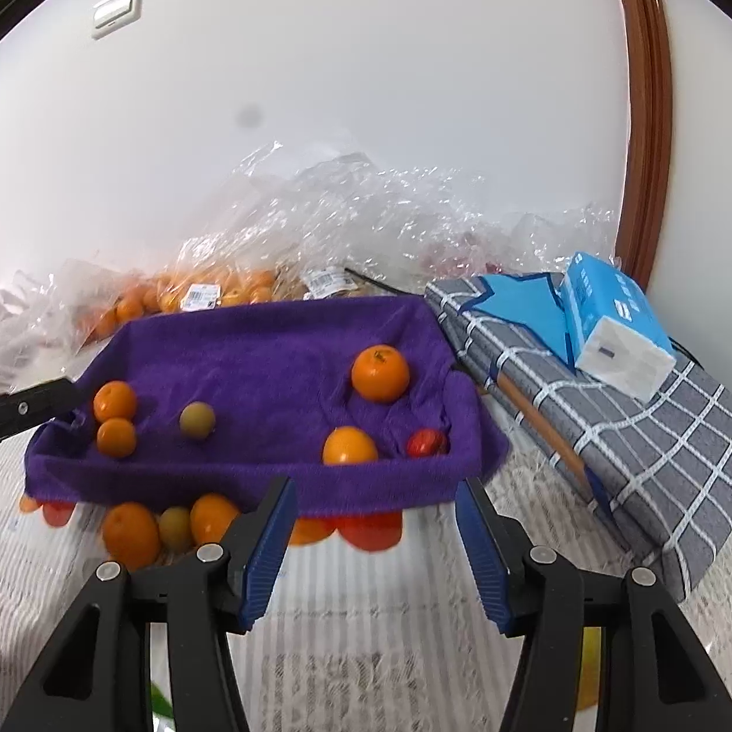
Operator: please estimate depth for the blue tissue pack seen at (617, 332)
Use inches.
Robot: roughly 9.0 in
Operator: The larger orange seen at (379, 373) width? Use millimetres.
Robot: roughly 43 mm
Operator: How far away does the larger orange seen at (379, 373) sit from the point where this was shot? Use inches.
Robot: roughly 9.9 in
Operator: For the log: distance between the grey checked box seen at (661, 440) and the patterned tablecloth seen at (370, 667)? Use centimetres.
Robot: roughly 25.8 cm
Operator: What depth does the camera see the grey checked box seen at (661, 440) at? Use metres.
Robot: roughly 0.214 m
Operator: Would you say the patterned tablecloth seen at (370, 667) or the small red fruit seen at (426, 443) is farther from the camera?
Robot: the small red fruit
